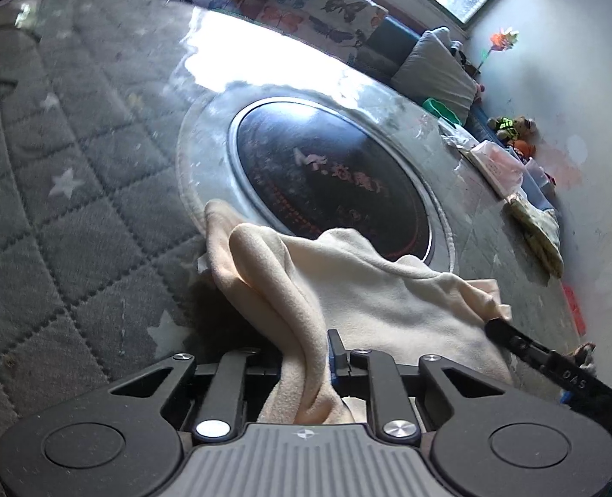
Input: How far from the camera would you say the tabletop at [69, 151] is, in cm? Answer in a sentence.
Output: From the lens, the tabletop at [69, 151] is about 17.2 cm away.
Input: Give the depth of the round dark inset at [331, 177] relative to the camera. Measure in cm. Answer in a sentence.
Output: The camera sees the round dark inset at [331, 177] at a depth of 30.2 cm.
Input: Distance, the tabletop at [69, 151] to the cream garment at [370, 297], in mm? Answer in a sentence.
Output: Taking depth into account, the tabletop at [69, 151] and the cream garment at [370, 297] are 233 mm apart.
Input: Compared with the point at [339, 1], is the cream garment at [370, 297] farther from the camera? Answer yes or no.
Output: No
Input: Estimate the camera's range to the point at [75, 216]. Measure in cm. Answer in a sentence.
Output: The estimated depth of the point at [75, 216] from the camera is 15.4 cm.
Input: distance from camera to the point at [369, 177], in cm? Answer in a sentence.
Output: The point at [369, 177] lies at roughly 33.8 cm from the camera.
